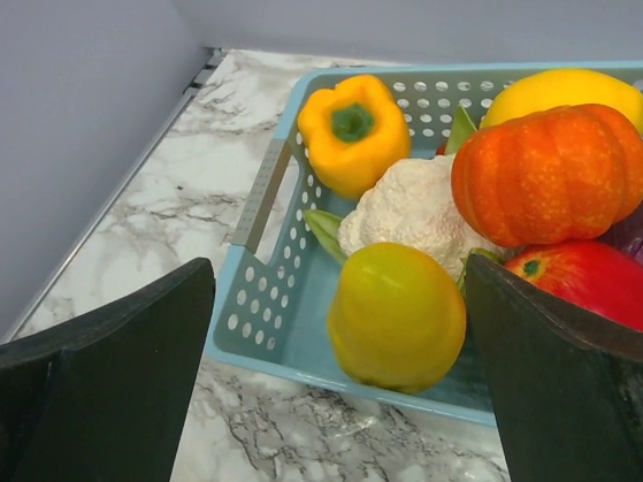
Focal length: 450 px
the red fruit at pixel (587, 274) camera range (centimetres) = 18
estimated depth of the yellow-green fruit at pixel (541, 91) (centimetres) = 25
the orange pumpkin at pixel (551, 176) depth (from camera) (centimetres) = 17
end effector to the yellow pepper at pixel (351, 124) axial (centimetres) = 15
